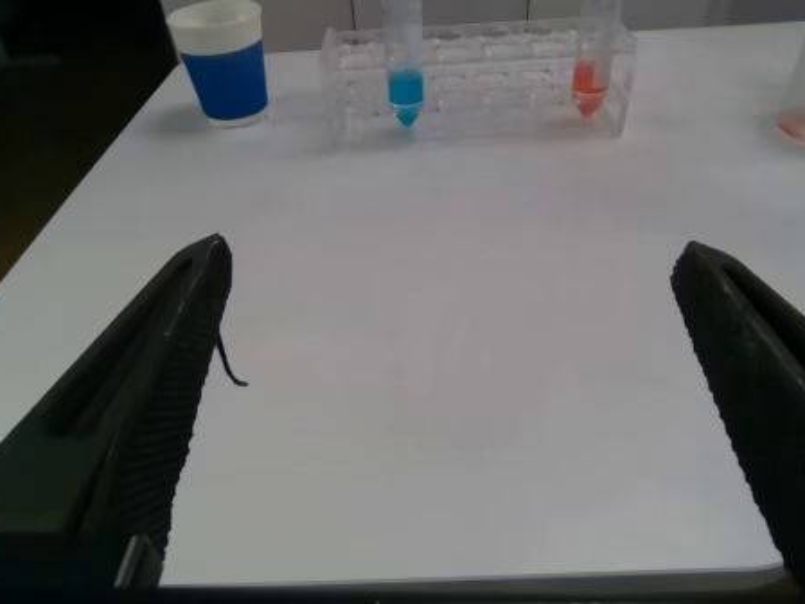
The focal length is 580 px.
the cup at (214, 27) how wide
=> About 6.5 cm.
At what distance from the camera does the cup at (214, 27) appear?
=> About 45.4 cm.
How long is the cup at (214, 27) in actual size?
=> About 10.6 cm.
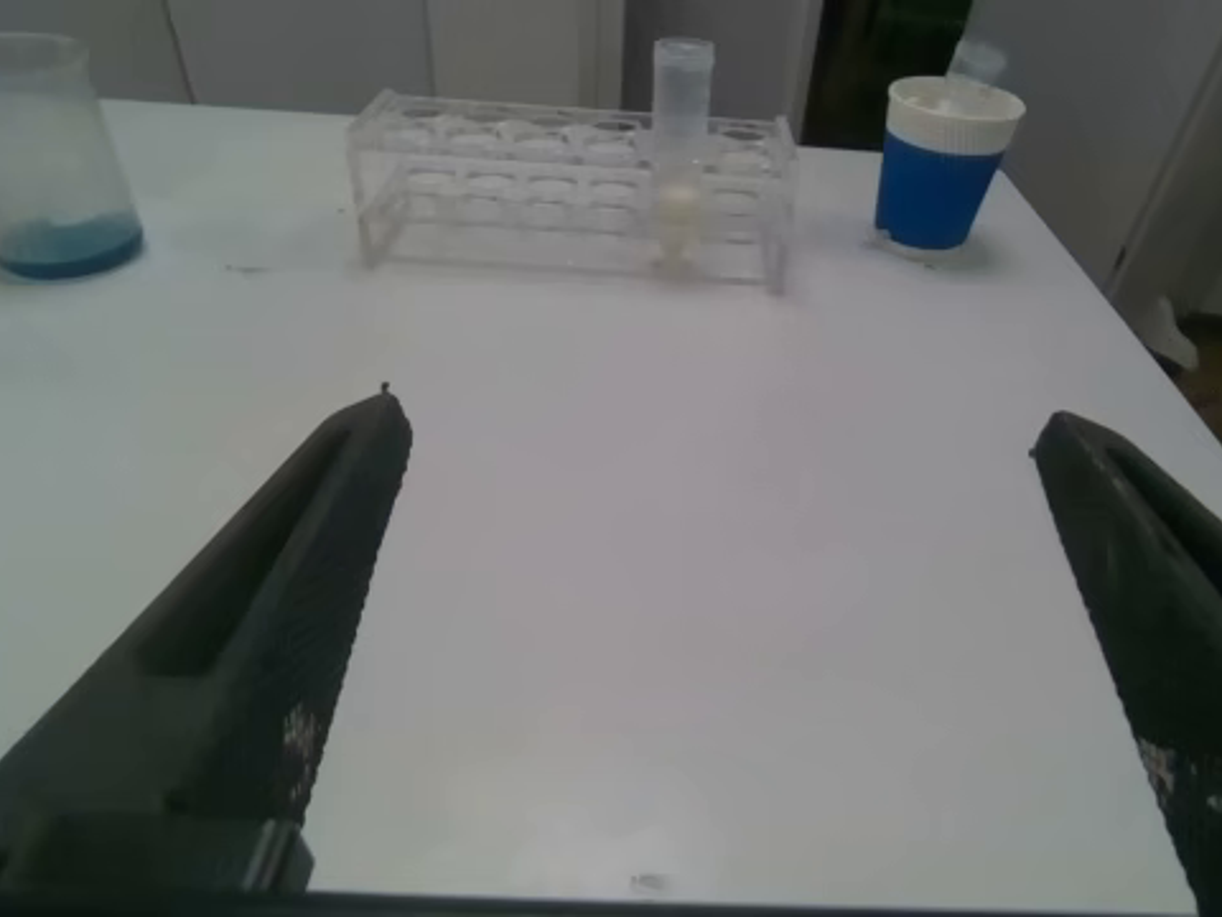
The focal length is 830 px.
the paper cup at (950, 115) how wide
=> About 6.2 cm.
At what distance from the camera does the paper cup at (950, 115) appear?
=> About 45.3 cm.
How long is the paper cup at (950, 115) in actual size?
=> About 9.9 cm.
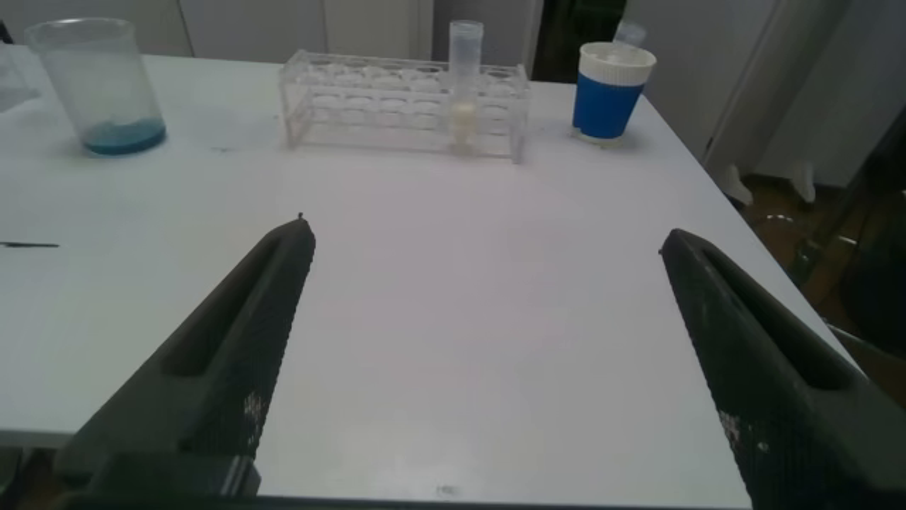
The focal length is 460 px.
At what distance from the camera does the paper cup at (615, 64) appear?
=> About 45.2 cm.
